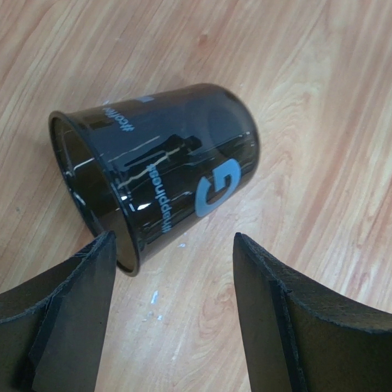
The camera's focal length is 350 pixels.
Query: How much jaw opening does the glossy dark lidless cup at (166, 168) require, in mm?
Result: 68 mm.
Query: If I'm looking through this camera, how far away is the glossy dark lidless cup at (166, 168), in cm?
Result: 15.1 cm.
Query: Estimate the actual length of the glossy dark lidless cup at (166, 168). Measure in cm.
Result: 10.7 cm.
